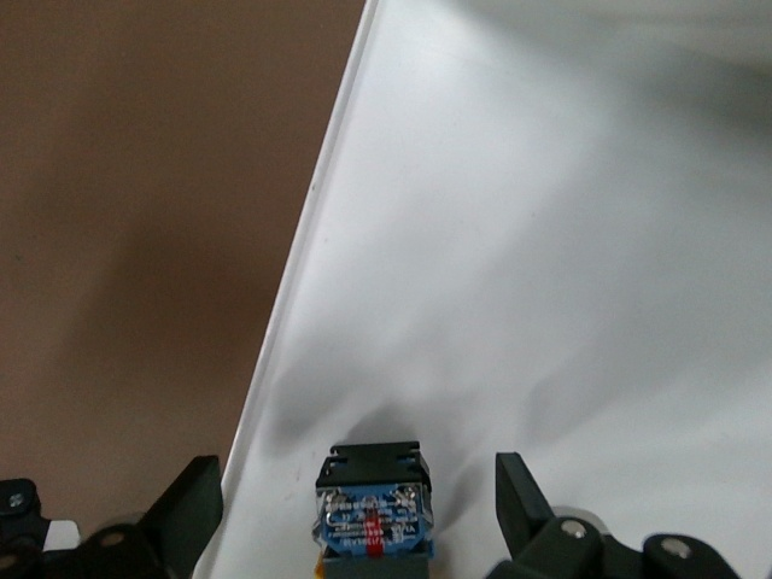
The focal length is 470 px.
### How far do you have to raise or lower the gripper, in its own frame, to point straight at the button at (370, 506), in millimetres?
down 41 mm

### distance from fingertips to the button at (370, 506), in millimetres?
57 mm

